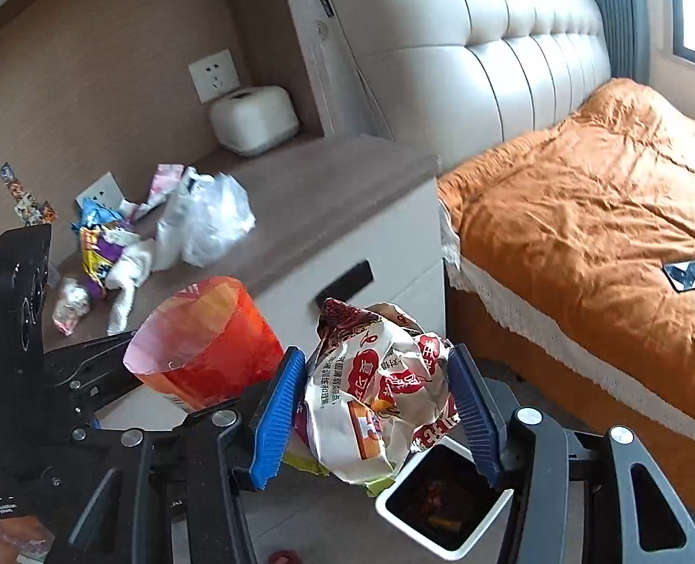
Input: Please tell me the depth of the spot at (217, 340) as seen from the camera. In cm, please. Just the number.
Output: 12.1
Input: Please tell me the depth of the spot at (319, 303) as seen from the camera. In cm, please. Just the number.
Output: 35.9
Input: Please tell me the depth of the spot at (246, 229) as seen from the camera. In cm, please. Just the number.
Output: 31.1
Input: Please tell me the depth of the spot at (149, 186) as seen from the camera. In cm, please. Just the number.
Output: 52.9
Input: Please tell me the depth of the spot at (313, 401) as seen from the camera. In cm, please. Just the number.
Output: 11.0
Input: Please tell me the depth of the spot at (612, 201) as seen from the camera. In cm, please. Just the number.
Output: 58.0
